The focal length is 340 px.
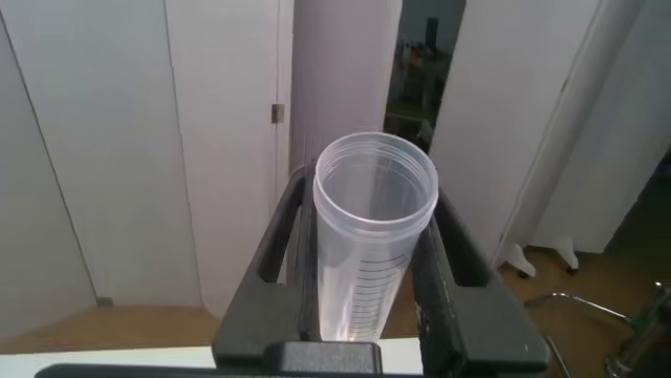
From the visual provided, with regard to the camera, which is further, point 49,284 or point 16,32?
point 49,284

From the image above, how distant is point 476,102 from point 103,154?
1.245 meters

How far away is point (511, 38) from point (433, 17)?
196.0 cm

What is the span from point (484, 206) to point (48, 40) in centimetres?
153.1

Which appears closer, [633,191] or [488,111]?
[488,111]

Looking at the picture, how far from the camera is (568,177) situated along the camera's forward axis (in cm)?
158.1

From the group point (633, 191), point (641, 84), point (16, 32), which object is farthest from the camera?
point (633, 191)

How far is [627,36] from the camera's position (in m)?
1.278

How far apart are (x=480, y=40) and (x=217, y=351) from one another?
1.269 m

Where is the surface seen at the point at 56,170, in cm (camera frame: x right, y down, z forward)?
(-86.0, -6.9, 104.5)

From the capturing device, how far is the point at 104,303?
133.4 cm

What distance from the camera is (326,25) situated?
83.3cm

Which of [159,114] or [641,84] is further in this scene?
[641,84]

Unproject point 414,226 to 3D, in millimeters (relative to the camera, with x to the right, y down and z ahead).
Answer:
(22, 9, 94)

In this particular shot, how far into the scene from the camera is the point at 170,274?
1272mm

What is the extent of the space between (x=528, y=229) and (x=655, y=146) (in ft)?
2.005

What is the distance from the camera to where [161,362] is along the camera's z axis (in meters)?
0.405

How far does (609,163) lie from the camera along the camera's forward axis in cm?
151.6

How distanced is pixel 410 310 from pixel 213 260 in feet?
2.706

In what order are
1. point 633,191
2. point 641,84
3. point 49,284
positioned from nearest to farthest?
1. point 49,284
2. point 641,84
3. point 633,191

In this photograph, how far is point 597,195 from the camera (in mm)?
1599

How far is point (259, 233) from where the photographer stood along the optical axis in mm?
929

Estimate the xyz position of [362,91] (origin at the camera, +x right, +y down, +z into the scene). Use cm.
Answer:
(7.6, -26.3, 89.0)
